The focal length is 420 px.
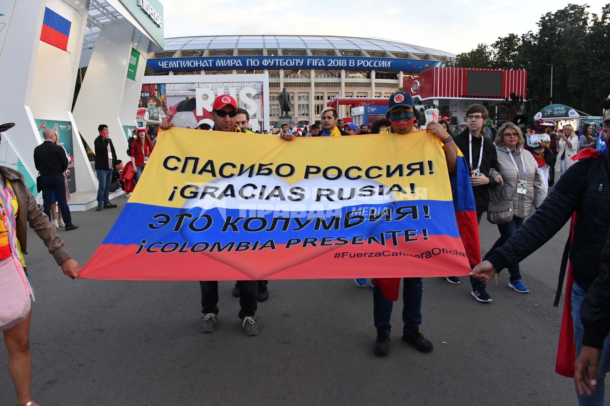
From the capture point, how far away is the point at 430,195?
324 centimetres

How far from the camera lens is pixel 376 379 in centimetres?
295

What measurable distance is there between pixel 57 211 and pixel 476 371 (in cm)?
885

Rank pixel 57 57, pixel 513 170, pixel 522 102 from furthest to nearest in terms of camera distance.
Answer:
pixel 522 102 → pixel 57 57 → pixel 513 170

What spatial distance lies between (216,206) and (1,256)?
143cm

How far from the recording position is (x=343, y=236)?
10.2 ft

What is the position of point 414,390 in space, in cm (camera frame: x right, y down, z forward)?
(73, 126, 282)

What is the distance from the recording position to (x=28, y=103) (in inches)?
387

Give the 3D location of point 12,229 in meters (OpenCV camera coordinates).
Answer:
(-1.66, 0.15, 2.40)

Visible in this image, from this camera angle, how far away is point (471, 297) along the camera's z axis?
14.8 feet

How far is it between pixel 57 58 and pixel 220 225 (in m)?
10.7

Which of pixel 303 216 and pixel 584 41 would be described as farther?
pixel 584 41

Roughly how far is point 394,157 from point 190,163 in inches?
65.5

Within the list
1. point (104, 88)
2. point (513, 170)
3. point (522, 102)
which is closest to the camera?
point (513, 170)

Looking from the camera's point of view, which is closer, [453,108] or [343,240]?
[343,240]

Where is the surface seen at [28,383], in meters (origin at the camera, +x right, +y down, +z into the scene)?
(-1.62, 1.05, 2.46)

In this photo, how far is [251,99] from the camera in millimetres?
22766

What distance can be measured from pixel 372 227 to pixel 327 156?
2.49ft

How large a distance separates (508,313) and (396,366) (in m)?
1.61

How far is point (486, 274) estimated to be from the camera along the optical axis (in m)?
2.20

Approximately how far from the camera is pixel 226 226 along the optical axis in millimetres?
3195

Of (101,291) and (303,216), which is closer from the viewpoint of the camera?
(303,216)

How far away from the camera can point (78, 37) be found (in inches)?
462
